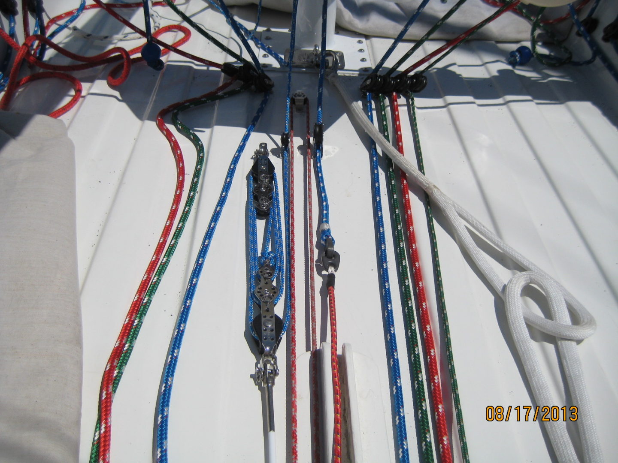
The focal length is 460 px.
### What depth would a depth sensor at the camera report for the blue braided rope at pixel x=266, y=246? Roughly is fine. Reply in plain English.
Looking through the camera, the blue braided rope at pixel x=266, y=246 is about 482 mm away.

